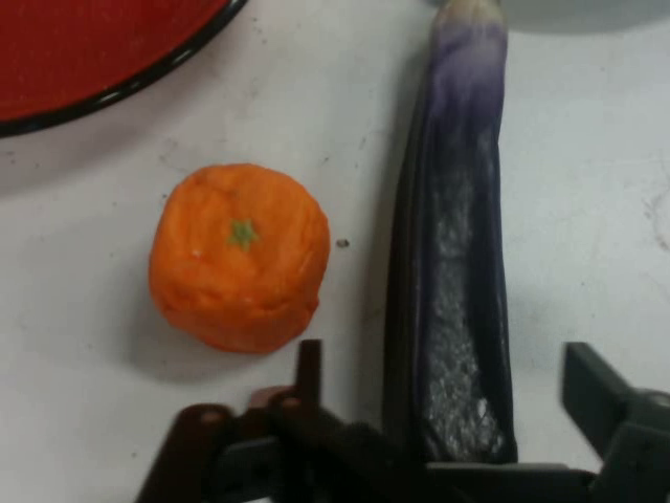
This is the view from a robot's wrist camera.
What's the z-distance of the spot at (459, 323) from the camera? (in m)
Answer:
Estimated at 0.205 metres.
Which one is farther, camera-wise: the spot at (312, 298) or the spot at (641, 30)?
Answer:
The spot at (641, 30) lies farther out.
What distance is the spot at (262, 268) from the camera at? (in m)
Answer:
It's roughly 0.185 metres from the lens.
